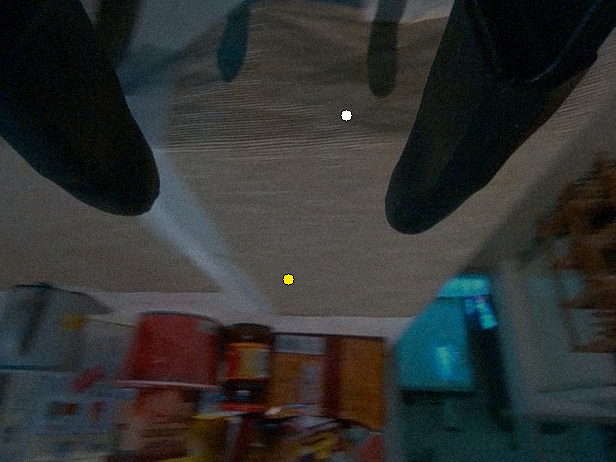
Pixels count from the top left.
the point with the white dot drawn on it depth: 17.2 cm
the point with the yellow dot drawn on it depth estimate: 34.7 cm
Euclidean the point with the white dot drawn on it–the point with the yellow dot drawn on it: 20.1 cm
